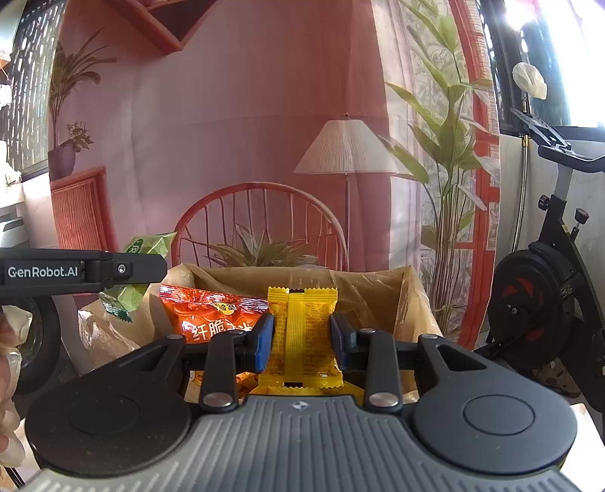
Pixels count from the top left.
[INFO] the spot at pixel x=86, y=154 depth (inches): 19.1
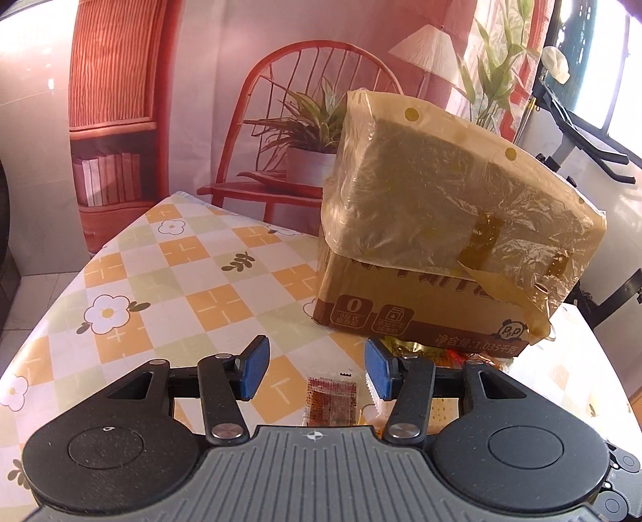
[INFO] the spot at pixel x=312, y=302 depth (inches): 13.5
